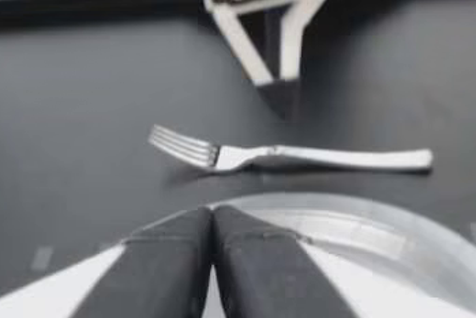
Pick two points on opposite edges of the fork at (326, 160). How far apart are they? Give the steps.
Actual size: about 18.1 cm
Edges: (155, 146), (429, 170)
Apparent size = sqrt((429 - 155)^2 + (170 - 146)^2) = 275 px
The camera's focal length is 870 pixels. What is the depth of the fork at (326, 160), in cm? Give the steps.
Distance = focal length * actual size / apparent size = 870 * 18.1 / 275 = 57.3 cm
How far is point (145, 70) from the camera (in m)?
0.679
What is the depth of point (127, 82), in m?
0.668
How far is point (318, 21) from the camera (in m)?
0.710
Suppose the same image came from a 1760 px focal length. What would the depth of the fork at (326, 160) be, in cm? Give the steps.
Distance = focal length * actual size / apparent size = 1760 * 18.1 / 275 = 115.8 cm
